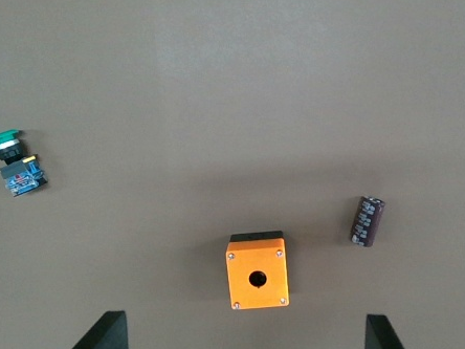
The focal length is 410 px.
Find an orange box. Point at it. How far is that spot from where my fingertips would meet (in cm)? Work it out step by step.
Where the fingertips would meet: at (250, 324), depth ≈ 16.4 cm
Orange box: at (255, 254), depth ≈ 49.2 cm
Ahead = object depth − fingertip depth = 49.2 − 16.4 = 32.8 cm
Right of the fingertips ≈ -1.6 cm
Down from the fingertips ≈ 3.4 cm
Straight-line distance = √(ahead² + right² + down²) = √(32.8² + (-1.6)² + 3.4²) = 33.0 cm
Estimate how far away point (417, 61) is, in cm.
50.9
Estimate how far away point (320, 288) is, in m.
0.57
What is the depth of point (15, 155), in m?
0.50
